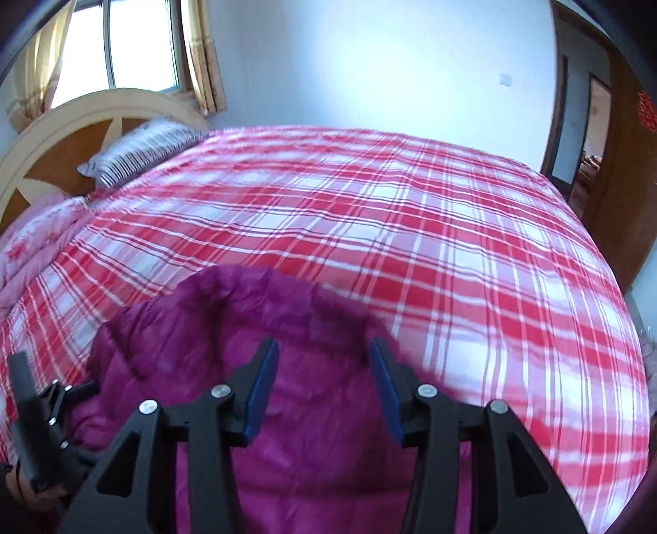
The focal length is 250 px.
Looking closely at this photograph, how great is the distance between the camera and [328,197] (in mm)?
462

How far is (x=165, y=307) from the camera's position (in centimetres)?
25.4

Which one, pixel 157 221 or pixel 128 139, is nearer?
pixel 157 221

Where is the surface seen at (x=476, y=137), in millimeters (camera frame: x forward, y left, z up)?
(1346, -1111, 1028)

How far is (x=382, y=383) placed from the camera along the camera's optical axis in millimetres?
83

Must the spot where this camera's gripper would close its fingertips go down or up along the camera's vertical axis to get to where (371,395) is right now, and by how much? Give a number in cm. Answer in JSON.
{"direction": "down", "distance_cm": 5.2}

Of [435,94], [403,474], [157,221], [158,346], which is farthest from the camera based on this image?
[435,94]

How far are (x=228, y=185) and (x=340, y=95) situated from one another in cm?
152.2

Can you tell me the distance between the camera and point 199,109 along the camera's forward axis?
1.228m

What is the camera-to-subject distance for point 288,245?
36.3 cm

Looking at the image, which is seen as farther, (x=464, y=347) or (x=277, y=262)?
(x=277, y=262)

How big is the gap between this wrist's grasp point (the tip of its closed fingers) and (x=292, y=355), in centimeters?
9.5

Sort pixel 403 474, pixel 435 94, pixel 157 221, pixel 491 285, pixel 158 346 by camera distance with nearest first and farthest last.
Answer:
1. pixel 403 474
2. pixel 158 346
3. pixel 491 285
4. pixel 157 221
5. pixel 435 94

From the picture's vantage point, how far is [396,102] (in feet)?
4.598

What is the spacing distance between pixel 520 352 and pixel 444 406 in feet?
0.782

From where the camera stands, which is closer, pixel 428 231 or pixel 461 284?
pixel 461 284

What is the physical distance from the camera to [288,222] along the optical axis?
0.407m

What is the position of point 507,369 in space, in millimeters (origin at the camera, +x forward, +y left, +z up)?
(197, -192, -93)

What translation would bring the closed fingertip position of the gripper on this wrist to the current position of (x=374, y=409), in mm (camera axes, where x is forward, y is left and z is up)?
(37, -38, -59)

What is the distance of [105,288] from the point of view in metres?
0.327

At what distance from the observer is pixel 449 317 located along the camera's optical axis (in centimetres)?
25.3

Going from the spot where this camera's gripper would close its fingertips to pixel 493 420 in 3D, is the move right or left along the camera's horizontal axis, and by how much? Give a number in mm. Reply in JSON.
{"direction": "right", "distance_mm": 50}

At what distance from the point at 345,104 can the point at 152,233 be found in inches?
67.90

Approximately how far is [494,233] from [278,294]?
376 mm

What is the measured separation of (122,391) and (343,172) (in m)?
0.584

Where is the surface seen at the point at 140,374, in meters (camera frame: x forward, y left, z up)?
(0.203, 0.194, -0.101)

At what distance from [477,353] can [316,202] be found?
1.201ft
